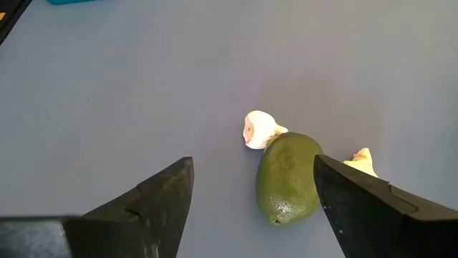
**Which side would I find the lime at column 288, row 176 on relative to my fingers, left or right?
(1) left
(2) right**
2

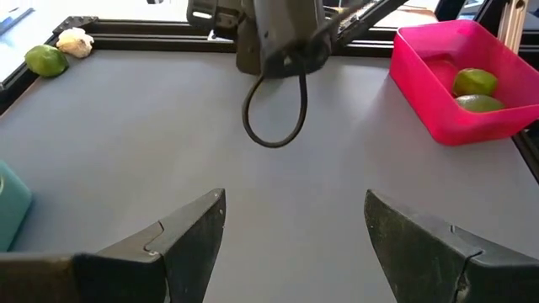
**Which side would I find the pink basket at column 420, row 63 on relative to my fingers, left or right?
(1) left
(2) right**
2

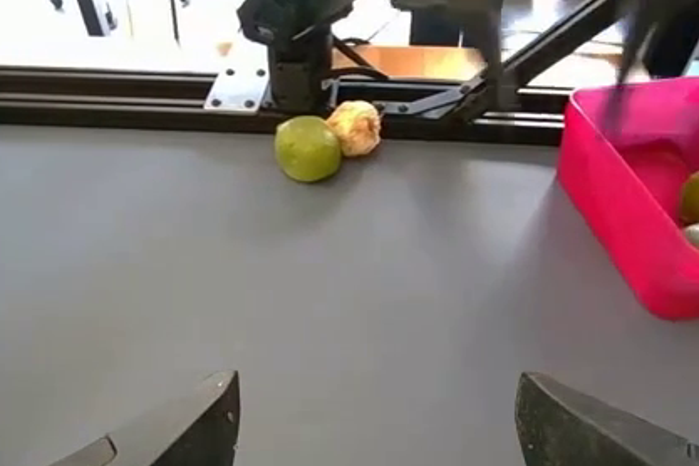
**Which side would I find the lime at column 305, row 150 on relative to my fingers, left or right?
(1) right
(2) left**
2

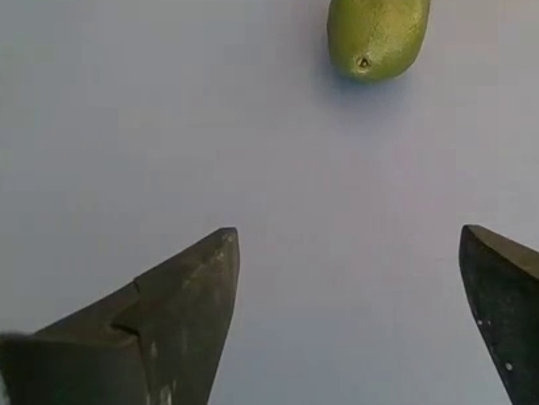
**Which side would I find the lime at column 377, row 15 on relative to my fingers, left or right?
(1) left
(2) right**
2

